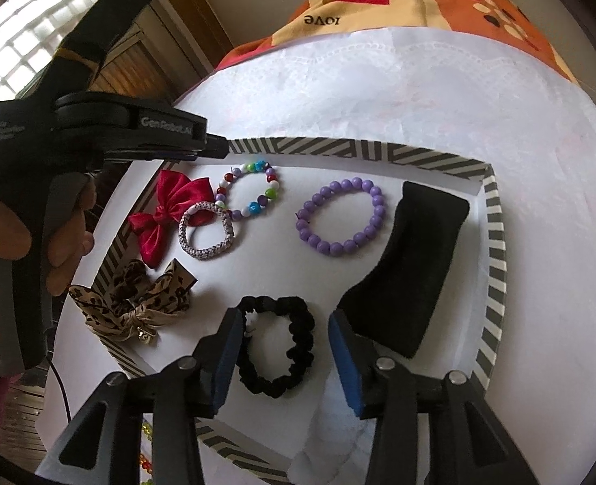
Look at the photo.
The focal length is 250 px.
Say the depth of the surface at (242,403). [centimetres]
14.1
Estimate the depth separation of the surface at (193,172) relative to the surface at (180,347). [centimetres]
10.5
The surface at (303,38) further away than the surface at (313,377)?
yes
